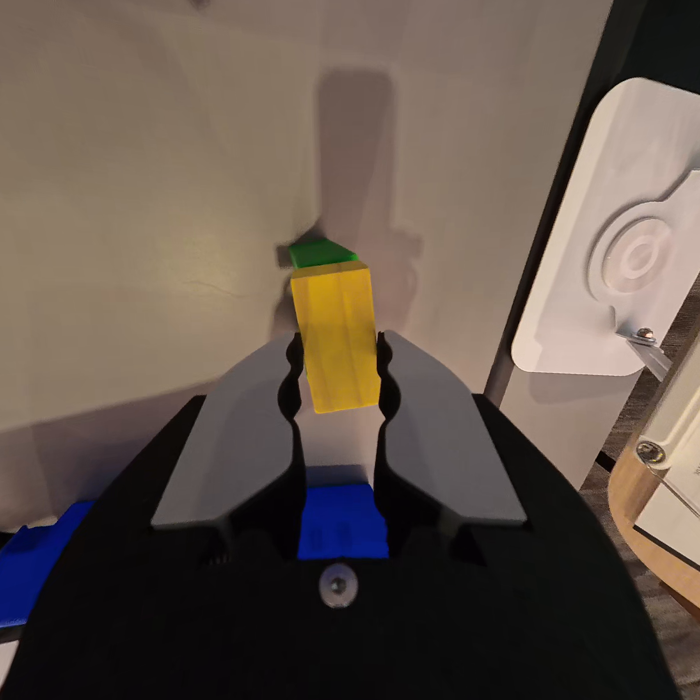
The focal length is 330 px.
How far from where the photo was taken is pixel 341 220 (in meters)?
0.23

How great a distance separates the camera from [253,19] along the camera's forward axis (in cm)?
18.5

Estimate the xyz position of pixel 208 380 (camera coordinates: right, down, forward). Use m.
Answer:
(-0.113, 0.025, 0.260)

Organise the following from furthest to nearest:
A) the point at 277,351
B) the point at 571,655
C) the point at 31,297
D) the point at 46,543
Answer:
the point at 46,543
the point at 31,297
the point at 277,351
the point at 571,655

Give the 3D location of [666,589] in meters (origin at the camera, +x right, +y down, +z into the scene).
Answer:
(1.953, 1.488, 2.064)

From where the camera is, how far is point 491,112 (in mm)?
229

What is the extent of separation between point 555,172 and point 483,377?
0.17 m

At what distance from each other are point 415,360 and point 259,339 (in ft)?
0.56

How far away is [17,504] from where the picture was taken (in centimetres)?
26.6

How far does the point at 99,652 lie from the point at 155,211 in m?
0.23

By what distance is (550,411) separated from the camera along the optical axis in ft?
1.15

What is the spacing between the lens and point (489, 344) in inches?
11.88

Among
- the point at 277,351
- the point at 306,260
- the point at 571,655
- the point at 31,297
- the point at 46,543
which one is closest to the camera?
the point at 571,655

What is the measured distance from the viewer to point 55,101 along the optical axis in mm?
180

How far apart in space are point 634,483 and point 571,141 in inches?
9.38

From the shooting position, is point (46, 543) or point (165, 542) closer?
point (165, 542)

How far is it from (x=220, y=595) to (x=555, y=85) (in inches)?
12.75

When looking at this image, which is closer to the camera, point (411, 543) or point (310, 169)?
point (411, 543)

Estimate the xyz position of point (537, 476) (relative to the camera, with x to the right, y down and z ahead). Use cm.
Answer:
(4.0, 2.7, 7.2)

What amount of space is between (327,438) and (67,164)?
264mm

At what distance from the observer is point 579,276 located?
28.9 centimetres

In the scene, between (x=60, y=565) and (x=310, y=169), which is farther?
(x=310, y=169)

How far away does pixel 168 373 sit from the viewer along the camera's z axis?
251 mm
